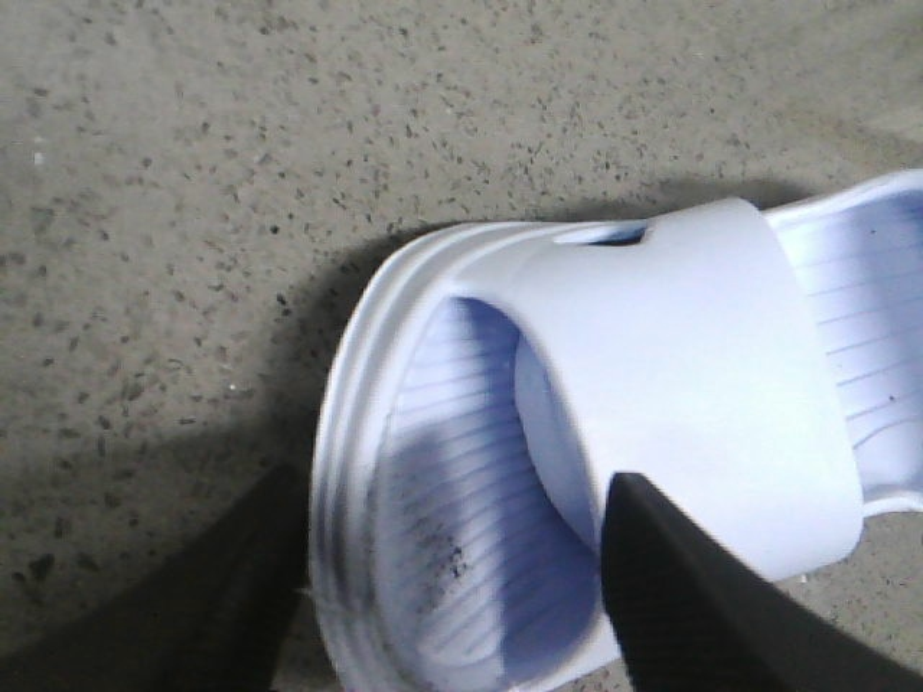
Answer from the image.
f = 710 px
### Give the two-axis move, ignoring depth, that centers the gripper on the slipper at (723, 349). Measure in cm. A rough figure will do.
6 to the right; 1 up

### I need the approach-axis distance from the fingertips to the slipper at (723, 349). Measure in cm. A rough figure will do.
5

